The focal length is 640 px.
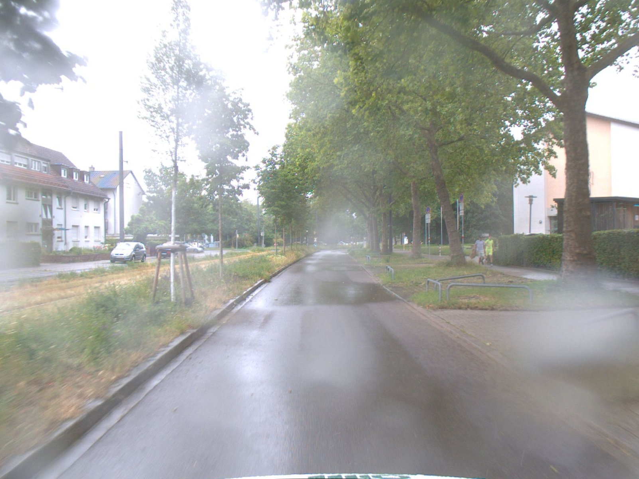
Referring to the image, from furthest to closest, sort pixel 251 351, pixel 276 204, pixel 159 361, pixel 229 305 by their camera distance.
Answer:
pixel 276 204, pixel 229 305, pixel 251 351, pixel 159 361

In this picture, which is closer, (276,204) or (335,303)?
(335,303)

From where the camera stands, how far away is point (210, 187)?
20771 mm

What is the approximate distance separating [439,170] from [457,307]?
20.5m

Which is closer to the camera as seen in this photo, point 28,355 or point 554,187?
point 28,355

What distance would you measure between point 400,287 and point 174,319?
1112 centimetres

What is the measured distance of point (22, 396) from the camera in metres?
5.59

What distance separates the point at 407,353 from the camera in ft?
28.8

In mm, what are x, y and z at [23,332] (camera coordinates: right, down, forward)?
(-3658, 1094, 8020)

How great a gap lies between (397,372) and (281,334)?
352cm

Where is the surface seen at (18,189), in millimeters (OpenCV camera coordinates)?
(-24241, -3841, 52084)

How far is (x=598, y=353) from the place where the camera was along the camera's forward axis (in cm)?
770

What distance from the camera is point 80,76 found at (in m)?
6.22

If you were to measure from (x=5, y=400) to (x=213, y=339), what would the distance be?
4489 mm

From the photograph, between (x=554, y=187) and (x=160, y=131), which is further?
(x=554, y=187)

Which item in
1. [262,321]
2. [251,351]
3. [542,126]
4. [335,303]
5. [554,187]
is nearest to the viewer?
[251,351]

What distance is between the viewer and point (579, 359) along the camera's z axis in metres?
7.24

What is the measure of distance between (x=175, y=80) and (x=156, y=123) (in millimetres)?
908

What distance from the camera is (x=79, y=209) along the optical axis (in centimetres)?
6417

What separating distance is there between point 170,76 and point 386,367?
772 cm

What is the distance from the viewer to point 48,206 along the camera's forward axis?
188ft

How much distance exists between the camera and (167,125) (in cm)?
1369

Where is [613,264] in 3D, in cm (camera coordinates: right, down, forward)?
(956, 77, 2089)
